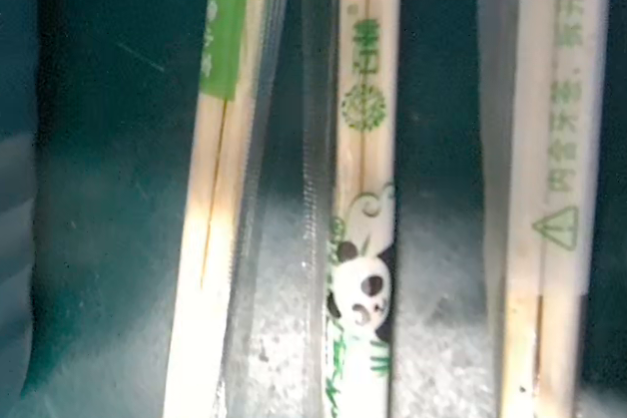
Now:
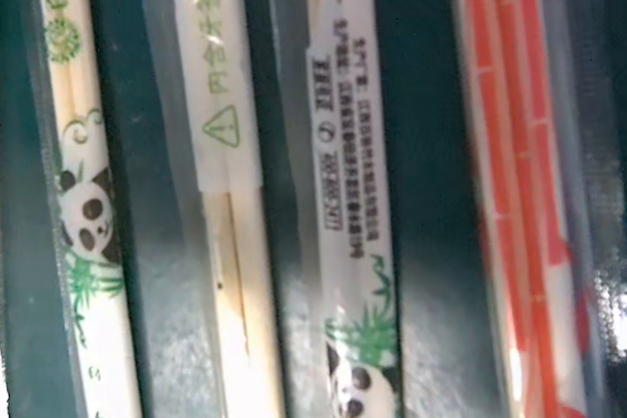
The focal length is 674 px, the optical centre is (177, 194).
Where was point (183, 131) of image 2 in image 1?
[500, 221]
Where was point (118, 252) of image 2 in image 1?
[389, 330]
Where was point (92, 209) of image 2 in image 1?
[371, 285]
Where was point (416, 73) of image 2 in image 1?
out of view
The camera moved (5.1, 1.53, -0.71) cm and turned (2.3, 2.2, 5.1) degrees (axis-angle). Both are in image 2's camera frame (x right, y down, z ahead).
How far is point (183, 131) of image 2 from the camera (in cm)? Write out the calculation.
Same point in image 1: (500, 221)
Lens distortion: small
Without the rotation = (500, 221) rotated by (-2.3, -2.2, -5.1) degrees = (472, 220)
Disparity in x = 472 - 183 = 289 px
Pixels from centre = 472 - 177 = 295 px
Depth = (focal length × move right - pixels from centre × move ahead) / disparity = (674 × 5.1 - 295 × (-0.71)) / 289 = (3437.4 - (-209.45)) / 289 = 3646.85 / 289 = 12.6 cm
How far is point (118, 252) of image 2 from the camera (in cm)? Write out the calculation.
Same point in image 1: (389, 330)
Lens distortion: small, but non-square pixels can throw off triangulation
Estimated depth ≈ 13.8 cm
